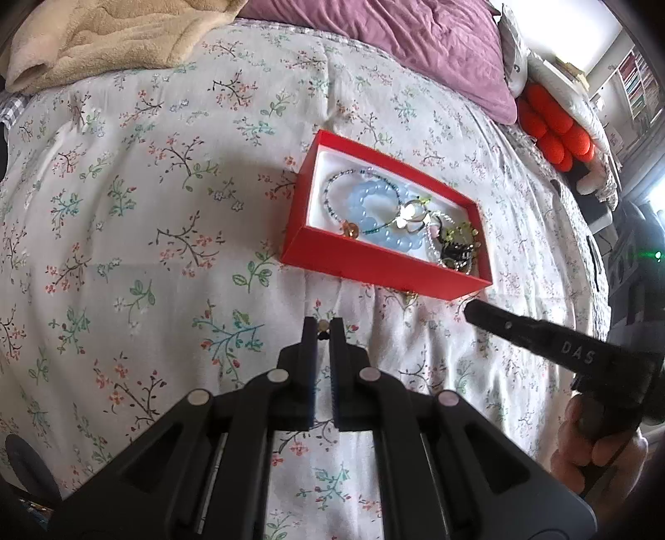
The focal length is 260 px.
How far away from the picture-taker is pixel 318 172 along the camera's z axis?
187mm

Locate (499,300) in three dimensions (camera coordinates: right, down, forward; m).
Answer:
(0.218, 0.048, 0.258)

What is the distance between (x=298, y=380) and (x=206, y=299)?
110 mm

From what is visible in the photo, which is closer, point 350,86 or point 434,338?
point 434,338

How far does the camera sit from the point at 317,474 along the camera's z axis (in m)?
0.131

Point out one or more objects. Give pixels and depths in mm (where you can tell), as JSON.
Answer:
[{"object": "beige blanket", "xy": [104, 37]}, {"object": "purple pillow", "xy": [415, 42]}, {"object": "tiny gold-and-dark trinket", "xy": [322, 324]}, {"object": "red box", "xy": [374, 266], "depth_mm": 181}, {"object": "blue bead bracelet", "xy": [366, 195]}, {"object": "orange plush", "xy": [557, 133]}]

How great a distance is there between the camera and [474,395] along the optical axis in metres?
0.202

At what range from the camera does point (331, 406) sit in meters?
0.160

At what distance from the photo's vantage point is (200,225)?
0.583ft

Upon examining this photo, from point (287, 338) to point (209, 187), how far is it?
0.444 feet

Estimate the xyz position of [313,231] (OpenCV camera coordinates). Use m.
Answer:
(-0.005, -0.018, 0.147)

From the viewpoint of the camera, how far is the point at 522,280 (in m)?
0.301

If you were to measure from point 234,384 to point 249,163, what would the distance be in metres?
0.178

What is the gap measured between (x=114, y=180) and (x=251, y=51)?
0.239 meters

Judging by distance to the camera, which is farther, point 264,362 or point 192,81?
point 192,81

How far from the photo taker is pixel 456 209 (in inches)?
9.16

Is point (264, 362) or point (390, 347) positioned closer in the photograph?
point (264, 362)

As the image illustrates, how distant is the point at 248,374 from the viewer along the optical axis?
15.1 centimetres
